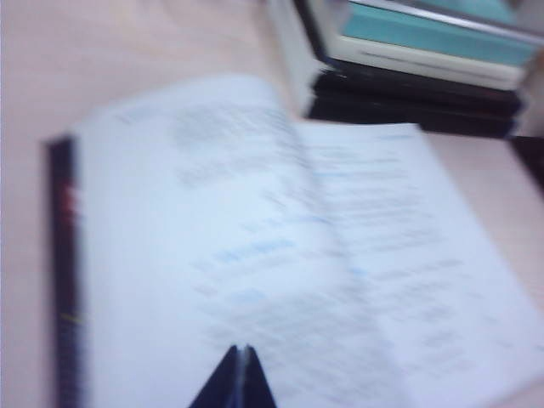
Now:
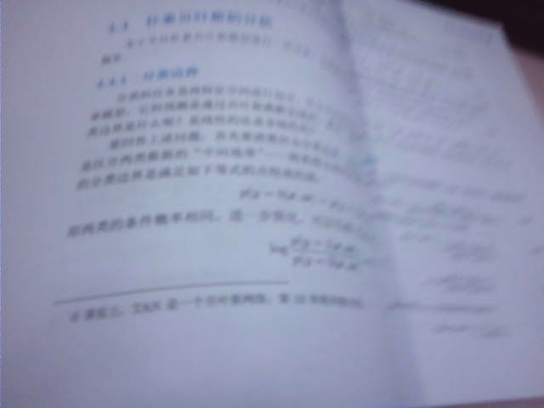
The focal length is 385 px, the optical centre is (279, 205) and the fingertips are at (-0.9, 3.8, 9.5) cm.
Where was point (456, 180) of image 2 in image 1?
[415, 263]
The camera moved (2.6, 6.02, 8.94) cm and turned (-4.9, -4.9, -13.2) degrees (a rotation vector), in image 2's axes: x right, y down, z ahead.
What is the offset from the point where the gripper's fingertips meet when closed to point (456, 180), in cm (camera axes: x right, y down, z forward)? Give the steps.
In image 1: (415, 263)
Lens distortion: small
Without the rotation = (415, 263) rotated by (4.9, 4.9, 13.2) degrees = (437, 265)
Disparity in y = 265 - 180 = 85 px
Pixels from centre = 265 - 205 = 60 px
Depth = (focal length × move down - pixels from centre × move ahead) / disparity = (385 × 6.02 - 60 × 8.94) / 85 = (2317.7 - 536.4) / 85 = 1781.3 / 85 = 21.0 cm
Right of the camera = (x - centre x) × depth / focal length = (456 - 279) × 21.0 / 385 = 9.7 cm
Down from the camera = (y - centre y) × depth / focal length = (180 - 205) × 21.0 / 385 = -1.4 cm
Offset = (right, down, depth) - fingertips = (9.7, -1.4, 21.0) - (-0.9, 3.8, 9.5) = (10.6, -5.2, 11.5) cm
Would closing now pinch that exact spot? no
